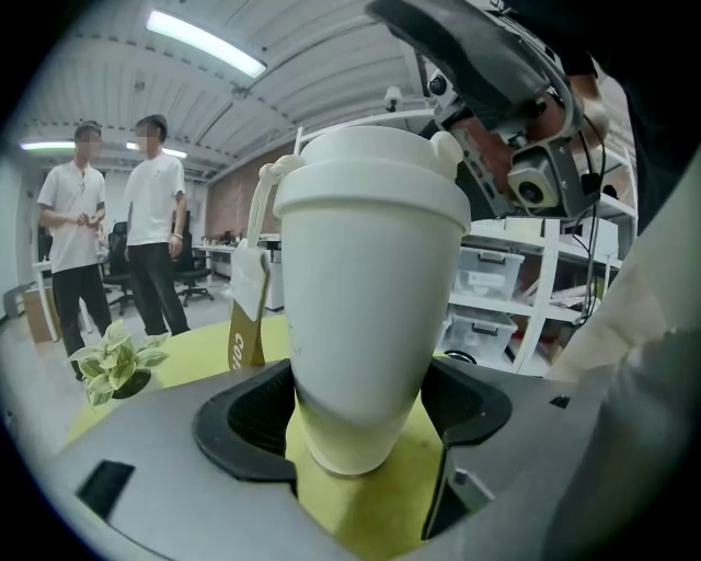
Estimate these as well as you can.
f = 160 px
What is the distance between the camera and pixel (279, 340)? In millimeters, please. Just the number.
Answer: 258
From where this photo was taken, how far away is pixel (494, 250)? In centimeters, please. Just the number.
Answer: 85.3
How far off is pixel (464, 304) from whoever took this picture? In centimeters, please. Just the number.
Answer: 91.7
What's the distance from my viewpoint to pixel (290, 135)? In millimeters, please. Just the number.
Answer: 1961
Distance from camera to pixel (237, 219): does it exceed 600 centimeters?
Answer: No
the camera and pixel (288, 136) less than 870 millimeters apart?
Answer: No
